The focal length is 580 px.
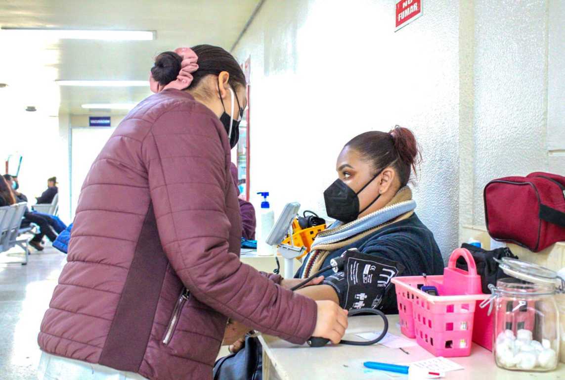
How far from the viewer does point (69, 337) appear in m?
1.14

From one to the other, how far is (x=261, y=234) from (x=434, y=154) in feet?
4.11

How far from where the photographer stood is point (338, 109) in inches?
118

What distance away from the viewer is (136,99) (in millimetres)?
11406

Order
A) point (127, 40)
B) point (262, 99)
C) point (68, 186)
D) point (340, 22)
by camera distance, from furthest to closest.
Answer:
point (68, 186) > point (127, 40) > point (262, 99) > point (340, 22)

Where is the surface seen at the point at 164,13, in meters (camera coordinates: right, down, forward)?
(-1.12, -1.67, 5.51)

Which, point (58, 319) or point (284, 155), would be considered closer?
point (58, 319)

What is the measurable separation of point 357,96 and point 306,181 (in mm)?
994

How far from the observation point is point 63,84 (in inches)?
376

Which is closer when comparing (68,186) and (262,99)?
(262,99)

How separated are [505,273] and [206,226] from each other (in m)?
0.60

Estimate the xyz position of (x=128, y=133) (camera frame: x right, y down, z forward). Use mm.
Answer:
(-312, -114, 1183)

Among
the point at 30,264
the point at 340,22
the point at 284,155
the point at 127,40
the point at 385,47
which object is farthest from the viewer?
the point at 30,264

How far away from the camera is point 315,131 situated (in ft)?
11.2

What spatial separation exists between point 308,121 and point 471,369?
258 centimetres

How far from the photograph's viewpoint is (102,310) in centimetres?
113

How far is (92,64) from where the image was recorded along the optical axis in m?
7.73

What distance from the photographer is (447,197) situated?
1934 mm

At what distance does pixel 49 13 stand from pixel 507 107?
15.9 ft

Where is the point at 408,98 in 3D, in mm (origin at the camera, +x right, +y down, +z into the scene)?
(474, -343, 2188)

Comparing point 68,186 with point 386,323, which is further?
point 68,186

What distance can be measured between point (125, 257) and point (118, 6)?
4.57 metres

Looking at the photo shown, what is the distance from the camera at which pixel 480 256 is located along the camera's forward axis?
50.1 inches
